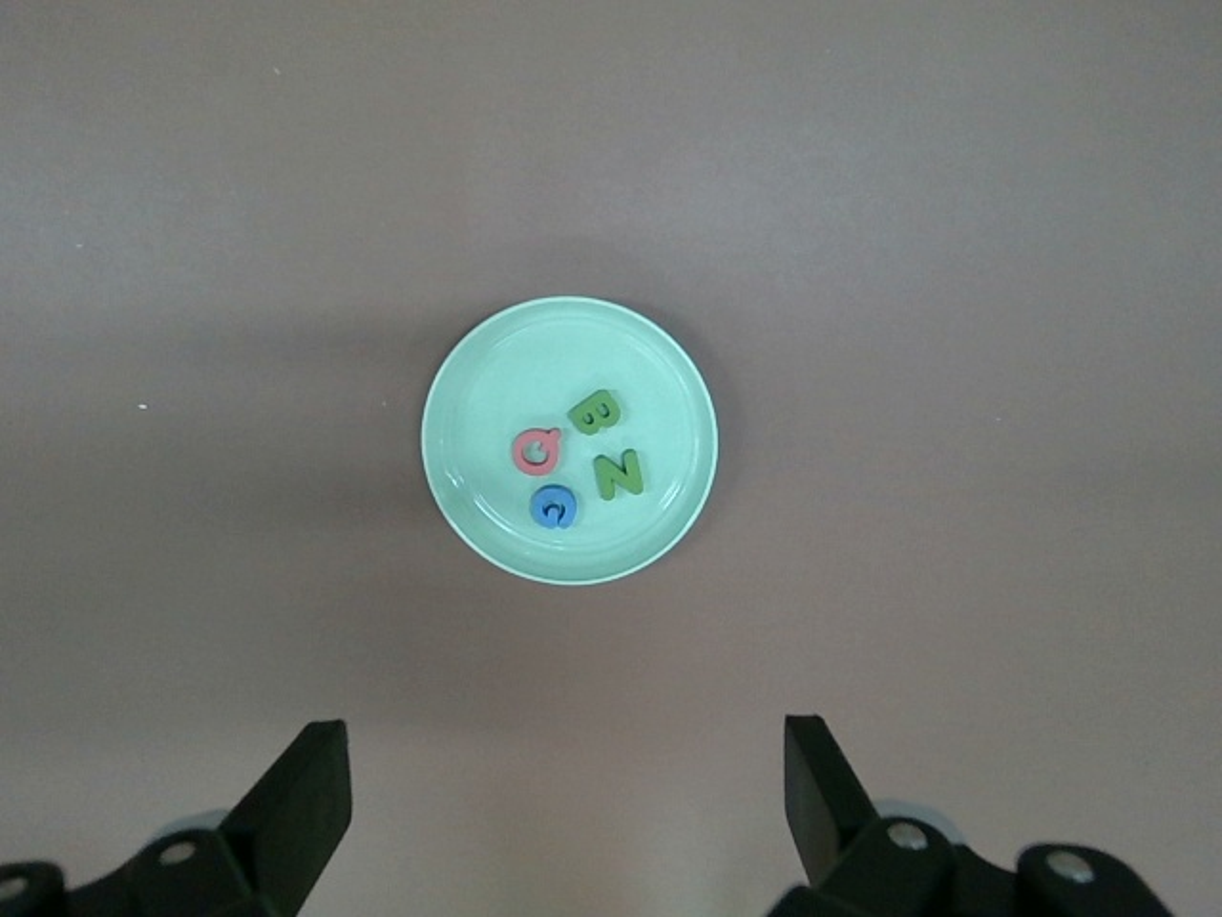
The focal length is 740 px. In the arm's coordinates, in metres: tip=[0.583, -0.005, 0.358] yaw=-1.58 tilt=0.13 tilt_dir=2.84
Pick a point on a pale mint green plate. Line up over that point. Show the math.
Pale mint green plate: at (516, 377)
Going straight down, the gripper lands at: (613, 425)
Gap right in the image ≈ -0.065 m
Gap up in the image ≈ 0.032 m
Image right, in the arm's axes = (cos(yaw), sin(yaw)) = (cos(-1.58), sin(-1.58)) = (-0.009, -1.000)
Image up, in the arm's axes = (-sin(yaw), cos(yaw)) = (1.000, -0.009)
Move = gap right × image right + gap up × image up = -0.065 × (-0.009, -1.000) + 0.032 × (1.000, -0.009) = (0.033, 0.065) m
Target = tip + move = (0.583, -0.005) + (0.033, 0.065) = (0.616, 0.060) m
Distance to move = √(0.033² + 0.065²) = 0.073 m
Already lined up (within 0.02 m)? 0.073 ≥ 0.02, so no
